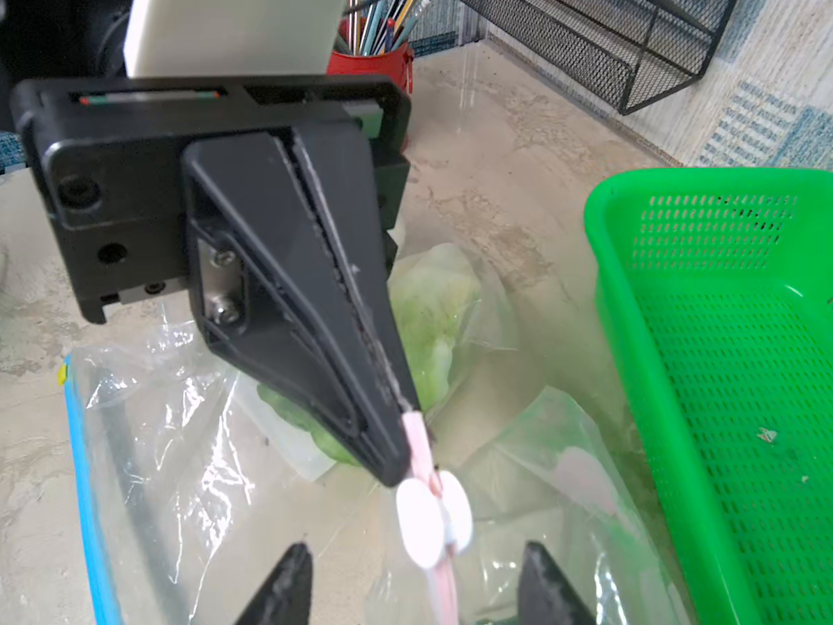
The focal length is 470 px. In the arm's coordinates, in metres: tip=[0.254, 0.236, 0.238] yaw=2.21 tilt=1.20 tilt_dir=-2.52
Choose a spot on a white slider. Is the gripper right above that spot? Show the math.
White slider: at (423, 529)
Going straight down, the gripper lands at: (419, 580)
Gap right in the image ≈ 0.000 m
Gap up in the image ≈ 0.007 m
Image right, in the arm's axes = (cos(yaw), sin(yaw)) = (cos(2.21), sin(2.21)) = (-0.597, 0.803)
Image up, in the arm's axes = (-sin(yaw), cos(yaw)) = (-0.803, -0.597)
Move = gap right * image right + gap up * image up = 0.000 * (-0.597, 0.803) + 0.007 * (-0.803, -0.597) = (-0.006, -0.004) m
Goal = tip + move = (0.254, 0.236) + (-0.006, -0.004) = (0.248, 0.232) m
Distance to move = sqrt((-0.006)^2 + (-0.004)^2) = 0.007 m
Lined up (within 0.02 m)? 0.007 < 0.02, so yes
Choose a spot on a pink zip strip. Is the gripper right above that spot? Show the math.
Pink zip strip: at (418, 440)
Going straight down, the gripper lands at: (419, 580)
Gap right in the image ≈ 0.000 m
Gap up in the image ≈ 0.023 m
Image right, in the arm's axes = (cos(yaw), sin(yaw)) = (cos(2.21), sin(2.21)) = (-0.597, 0.803)
Image up, in the arm's axes = (-sin(yaw), cos(yaw)) = (-0.803, -0.597)
Move = gap right * image right + gap up * image up = 0.000 * (-0.597, 0.803) + 0.023 * (-0.803, -0.597) = (-0.018, -0.014) m
Goal = tip + move = (0.254, 0.236) + (-0.018, -0.014) = (0.236, 0.222) m
Distance to move = sqrt((-0.018)^2 + (-0.014)^2) = 0.023 m
Lined up (within 0.02 m)? 0.023 >= 0.02, so no
